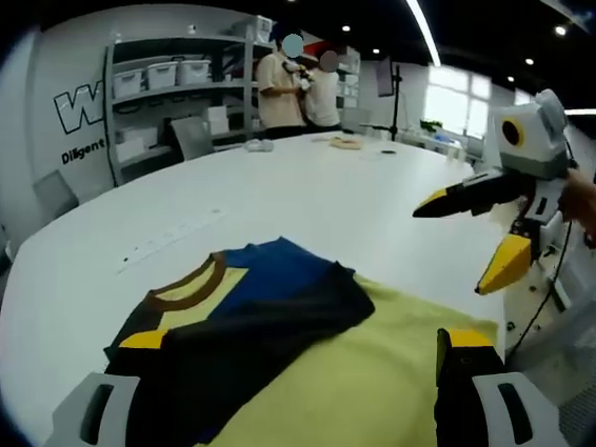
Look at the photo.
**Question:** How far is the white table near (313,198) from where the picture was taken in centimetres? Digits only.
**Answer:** 55.0

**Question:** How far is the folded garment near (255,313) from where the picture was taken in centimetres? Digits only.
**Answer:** 24.3

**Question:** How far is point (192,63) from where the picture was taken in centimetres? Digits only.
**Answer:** 152.2

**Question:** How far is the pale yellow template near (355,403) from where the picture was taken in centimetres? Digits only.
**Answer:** 15.4

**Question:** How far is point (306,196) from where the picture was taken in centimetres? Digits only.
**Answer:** 56.5

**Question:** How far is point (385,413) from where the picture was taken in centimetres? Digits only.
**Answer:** 14.0

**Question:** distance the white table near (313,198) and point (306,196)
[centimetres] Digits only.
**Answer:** 2.2

